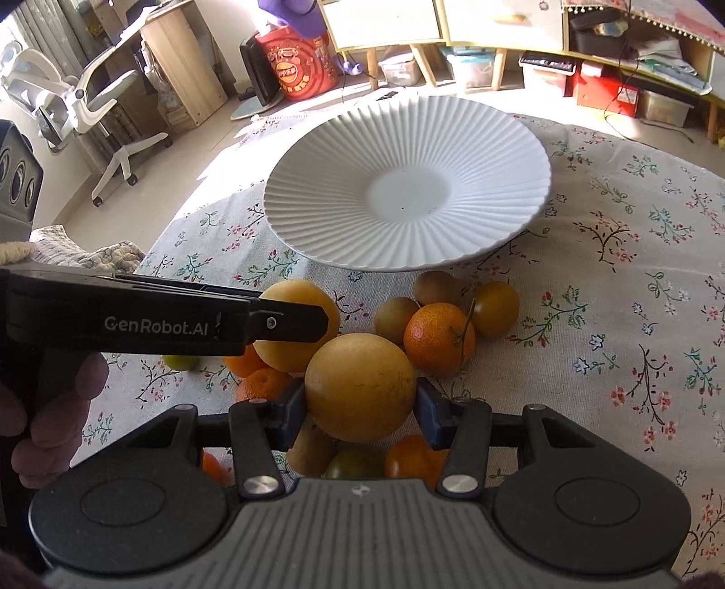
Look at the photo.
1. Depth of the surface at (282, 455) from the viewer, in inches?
~6.8 inches.
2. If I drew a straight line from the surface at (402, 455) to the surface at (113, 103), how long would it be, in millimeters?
~1782 millimeters.
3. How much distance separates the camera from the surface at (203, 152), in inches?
~46.8 inches.
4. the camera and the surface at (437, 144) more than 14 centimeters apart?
Yes.
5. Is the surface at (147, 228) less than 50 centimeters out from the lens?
No.
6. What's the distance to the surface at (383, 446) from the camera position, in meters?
~0.158 meters.
